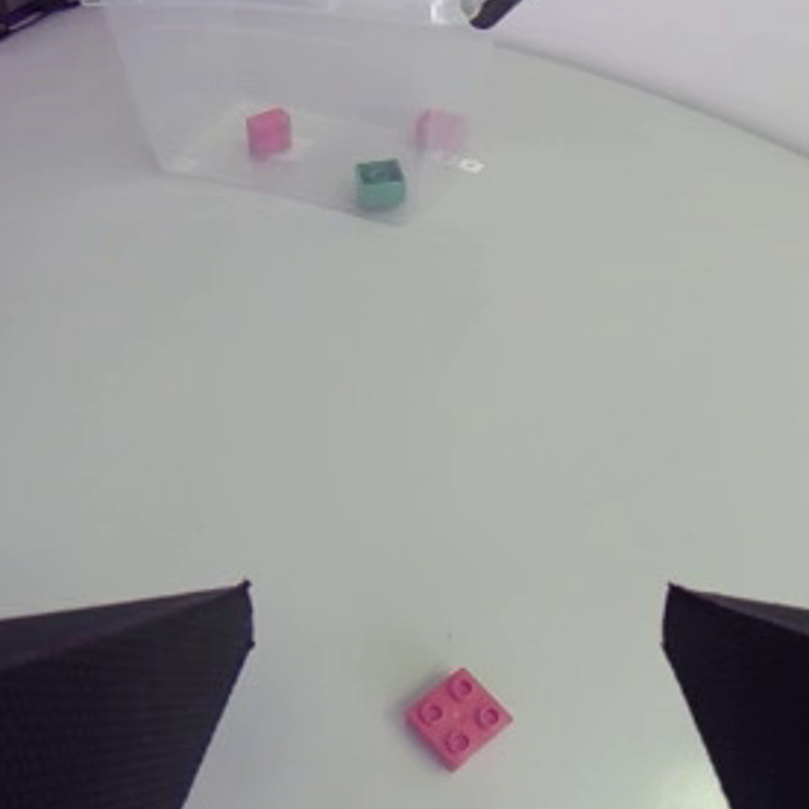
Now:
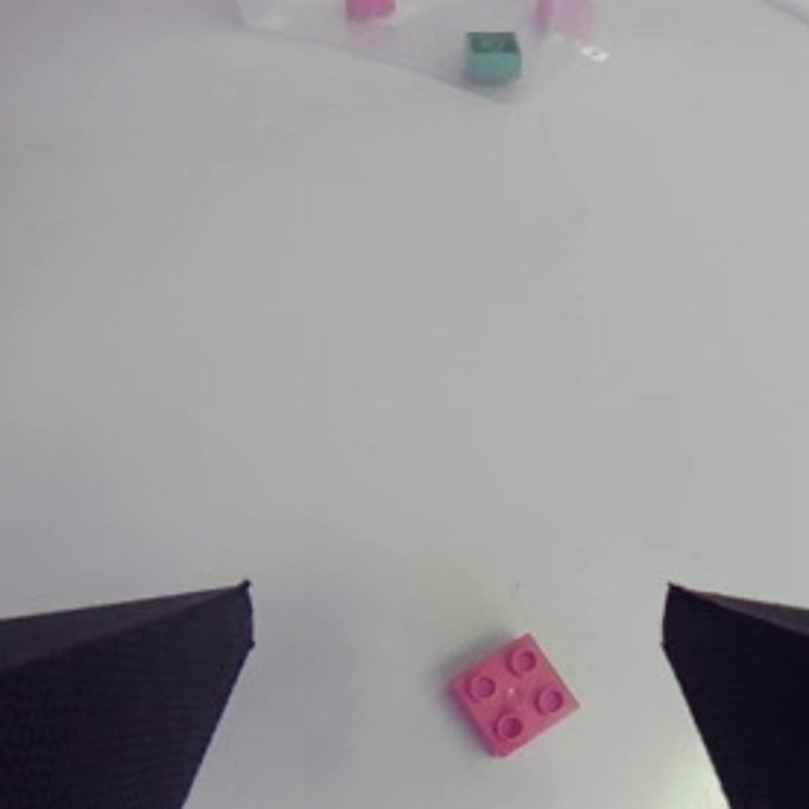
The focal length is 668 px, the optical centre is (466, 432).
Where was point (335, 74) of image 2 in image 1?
[245, 209]
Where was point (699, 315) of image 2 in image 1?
[577, 388]
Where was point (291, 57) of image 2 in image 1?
[205, 195]
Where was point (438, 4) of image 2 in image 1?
[329, 135]
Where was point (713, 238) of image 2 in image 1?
[585, 319]
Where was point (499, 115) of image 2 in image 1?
[395, 236]
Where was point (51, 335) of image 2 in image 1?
[27, 464]
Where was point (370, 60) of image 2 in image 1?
[274, 193]
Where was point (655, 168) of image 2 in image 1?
[529, 264]
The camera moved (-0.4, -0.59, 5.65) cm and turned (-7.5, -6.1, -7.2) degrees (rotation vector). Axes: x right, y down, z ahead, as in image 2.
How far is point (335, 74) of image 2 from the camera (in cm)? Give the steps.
Same point in image 1: (245, 209)
Lens distortion: too large to triangulate
Depth by eye ≈ 37.9 cm
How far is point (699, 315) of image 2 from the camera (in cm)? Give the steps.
Same point in image 1: (577, 388)
Lens distortion: too large to triangulate
Depth by eye ≈ 30.7 cm
